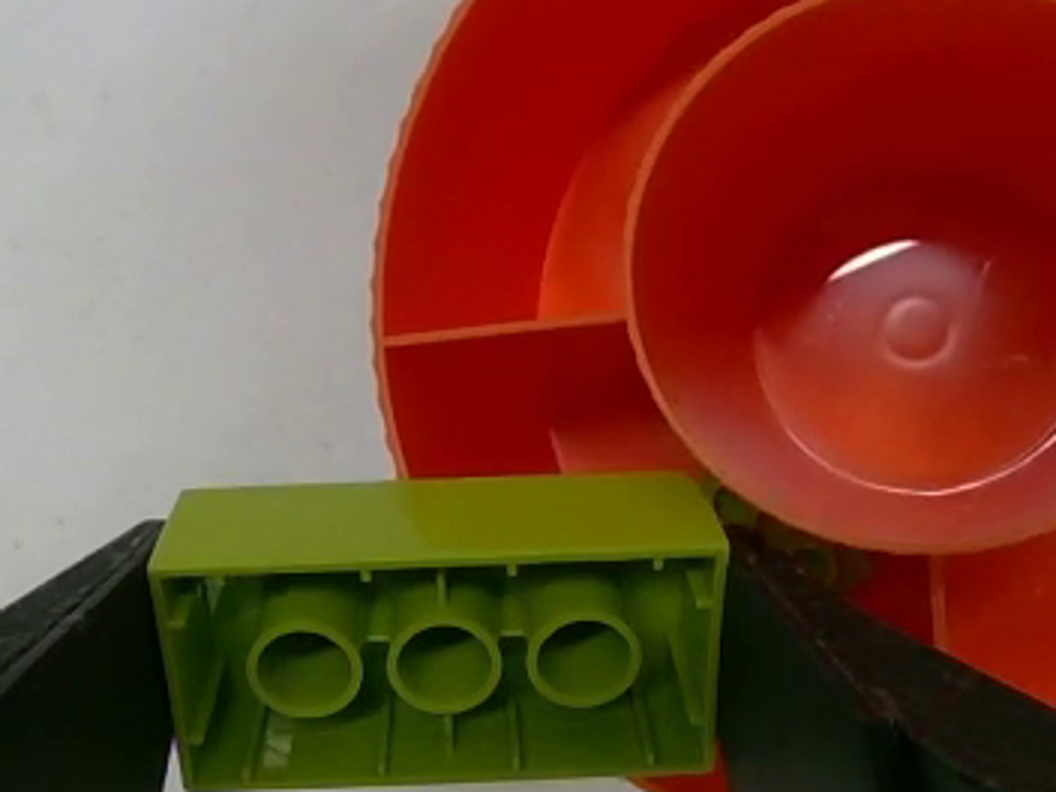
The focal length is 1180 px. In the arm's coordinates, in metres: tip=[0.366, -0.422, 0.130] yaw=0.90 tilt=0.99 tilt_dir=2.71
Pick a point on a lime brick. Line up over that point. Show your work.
Lime brick: pixel (442, 631)
Spot straight below the gripper: (442, 549)
Error right in the image ≈ 0.005 m
Error up in the image ≈ -0.009 m
Image right, in the arm's axes = (cos(yaw), sin(yaw)) = (cos(0.90), sin(0.90)) = (0.622, 0.783)
Image up, in the arm's axes = (-sin(yaw), cos(yaw)) = (-0.783, 0.622)
Move = error right * image right + error up * image up = 0.005 * (0.622, 0.783) + (-0.009) * (-0.783, 0.622) = (0.010, -0.002) m
Goal = tip + move = (0.366, -0.422) + (0.010, -0.002) = (0.376, -0.424) m
Distance to move = sqrt(0.010^2 + (-0.002)^2) = 0.010 m
Already lined up (within 0.02 m)? 0.010 < 0.02, so yes
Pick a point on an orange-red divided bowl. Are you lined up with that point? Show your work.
Orange-red divided bowl: pixel (511, 106)
Spot straight below the gripper: (442, 549)
Error right in the image ≈ -0.003 m
Error up in the image ≈ 0.069 m
Image right, in the arm's axes = (cos(yaw), sin(yaw)) = (cos(0.90), sin(0.90)) = (0.622, 0.783)
Image up, in the arm's axes = (-sin(yaw), cos(yaw)) = (-0.783, 0.622)
Move = error right * image right + error up * image up = -0.003 * (0.622, 0.783) + 0.069 * (-0.783, 0.622) = (-0.056, 0.041) m
Goal = tip + move = (0.366, -0.422) + (-0.056, 0.041) = (0.310, -0.381) m
Distance to move = sqrt((-0.056)^2 + 0.041^2) = 0.069 m
Lined up (within 0.02 m)? 0.069 >= 0.02, so no
